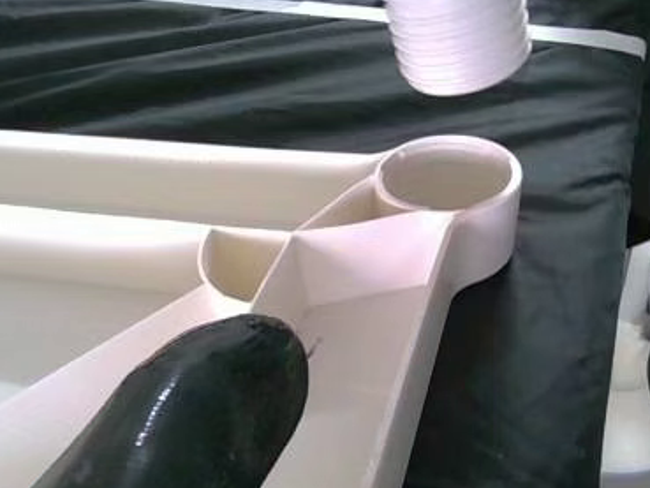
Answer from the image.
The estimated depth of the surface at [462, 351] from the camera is 256 mm.
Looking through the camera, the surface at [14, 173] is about 370 mm away.
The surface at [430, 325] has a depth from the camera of 238 mm.
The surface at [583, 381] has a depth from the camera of 237 mm.
